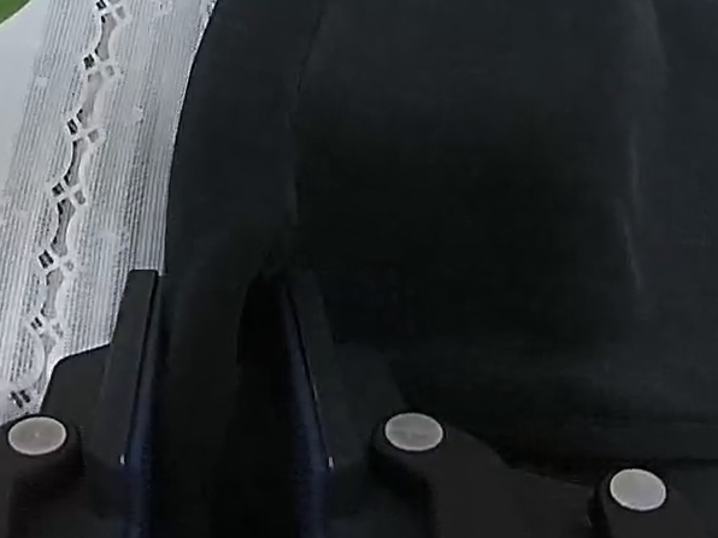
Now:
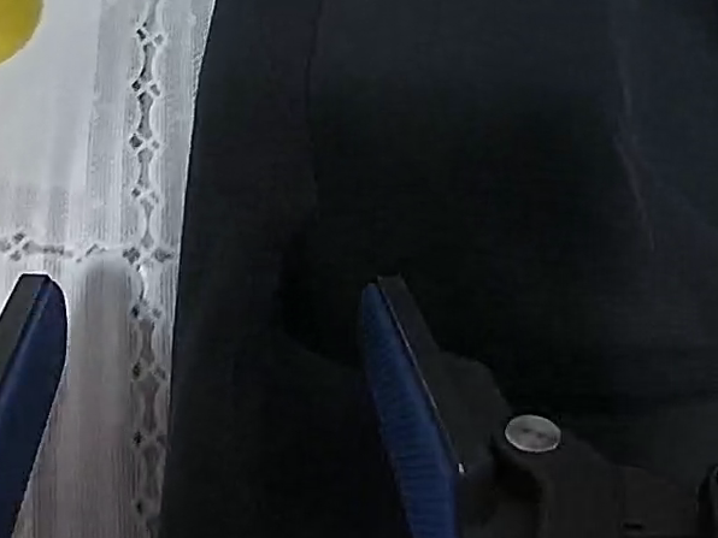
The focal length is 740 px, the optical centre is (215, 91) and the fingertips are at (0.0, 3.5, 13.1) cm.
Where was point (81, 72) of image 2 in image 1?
out of view
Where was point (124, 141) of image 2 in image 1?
[32, 258]
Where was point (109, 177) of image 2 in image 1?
[6, 301]
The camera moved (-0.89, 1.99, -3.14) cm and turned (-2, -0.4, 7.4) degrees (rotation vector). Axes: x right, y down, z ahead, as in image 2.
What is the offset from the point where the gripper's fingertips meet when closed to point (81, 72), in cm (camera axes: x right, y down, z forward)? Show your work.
In image 1: out of view, so can't triangulate
Depth: about 16.8 cm
Right of the camera = (x - centre x) * depth / focal length = (81 - 215) * 16.8 / 740 = -3.0 cm
Down from the camera = (y - centre y) * depth / focal length = (72 - 91) * 16.8 / 740 = -0.4 cm
Offset = (right, down, depth) - fingertips = (-3.0, -0.4, 16.8) - (0.0, 3.5, 13.1) = (-3.0, -3.9, 3.7) cm
If I closed now, would that point be between the fingertips? no
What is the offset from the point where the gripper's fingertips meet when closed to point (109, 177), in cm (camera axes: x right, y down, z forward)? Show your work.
In image 1: (6, 301)
Lens distortion: too large to triangulate
Depth: about 15.6 cm
Right of the camera = (x - centre x) * depth / focal length = (109 - 215) * 15.6 / 740 = -2.2 cm
Down from the camera = (y - centre y) * depth / focal length = (177 - 91) * 15.6 / 740 = 1.8 cm
Offset = (right, down, depth) - fingertips = (-2.2, 1.8, 15.6) - (0.0, 3.5, 13.1) = (-2.2, -1.7, 2.5) cm
If I closed now, would that point be between the fingertips? no
